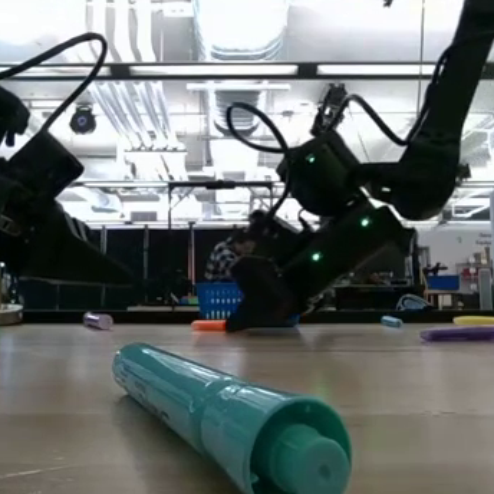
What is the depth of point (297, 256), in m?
0.48
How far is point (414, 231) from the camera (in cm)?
44.3
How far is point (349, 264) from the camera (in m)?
0.47
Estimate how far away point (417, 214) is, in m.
0.44
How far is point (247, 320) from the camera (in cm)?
50.4
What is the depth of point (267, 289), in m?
0.42
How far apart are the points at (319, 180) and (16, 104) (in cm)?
28.8
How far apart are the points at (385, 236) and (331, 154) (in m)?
0.10
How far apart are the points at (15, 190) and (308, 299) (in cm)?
29.2
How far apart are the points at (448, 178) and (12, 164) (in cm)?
37.9
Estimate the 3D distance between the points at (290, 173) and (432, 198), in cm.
13.9
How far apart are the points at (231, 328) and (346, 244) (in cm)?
15.8
